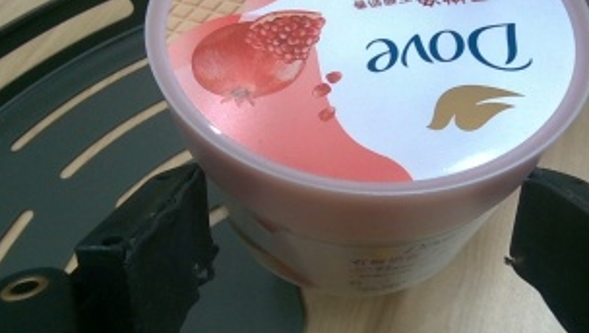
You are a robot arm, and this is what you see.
sensor-to-surface at (155, 210) distance (inches)	3
sensor-to-tub @ (359, 70) distance (inches)	3
sensor-to-surface at (541, 8) distance (inches)	3
sensor-to-surface at (171, 72) distance (inches)	3
